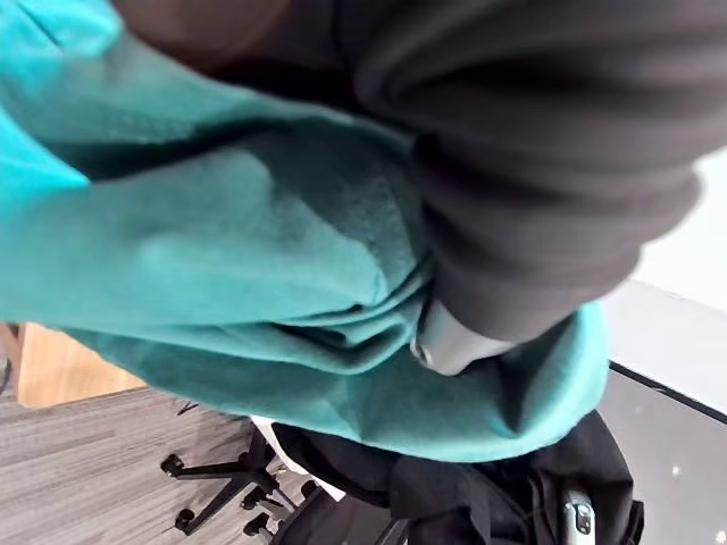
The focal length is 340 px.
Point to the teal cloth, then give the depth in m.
(227, 260), 0.07 m

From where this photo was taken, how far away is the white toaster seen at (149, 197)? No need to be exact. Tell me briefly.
I can't answer that: there isn't a white toaster in the photo.

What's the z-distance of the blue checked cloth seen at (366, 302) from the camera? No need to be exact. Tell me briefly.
No blue checked cloth in view, so I can't say.

